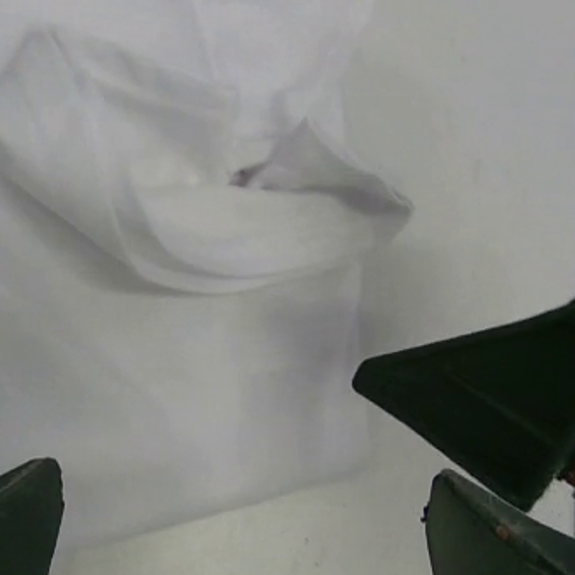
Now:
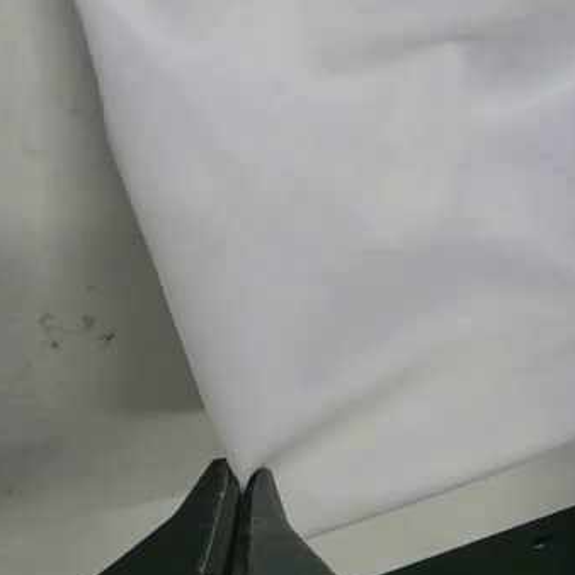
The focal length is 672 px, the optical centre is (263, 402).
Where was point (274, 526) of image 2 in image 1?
on the gripper
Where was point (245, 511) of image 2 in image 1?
on the gripper
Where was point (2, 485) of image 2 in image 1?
out of view
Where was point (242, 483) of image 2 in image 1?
on the gripper
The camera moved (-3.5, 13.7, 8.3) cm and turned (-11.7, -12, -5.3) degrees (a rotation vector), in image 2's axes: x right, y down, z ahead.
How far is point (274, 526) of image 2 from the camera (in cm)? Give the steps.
Same point in image 1: it moves with the camera, so can't triangulate
Depth ≈ 10.3 cm
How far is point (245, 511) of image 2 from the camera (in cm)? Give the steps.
Same point in image 1: it moves with the camera, so can't triangulate
Depth ≈ 11.2 cm
